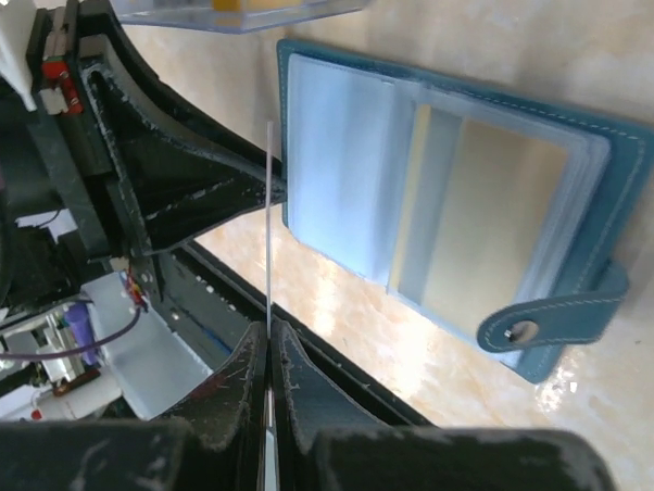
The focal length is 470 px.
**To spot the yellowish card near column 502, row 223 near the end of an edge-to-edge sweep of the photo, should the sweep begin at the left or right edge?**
left

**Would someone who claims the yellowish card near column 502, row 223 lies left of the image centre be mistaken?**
yes

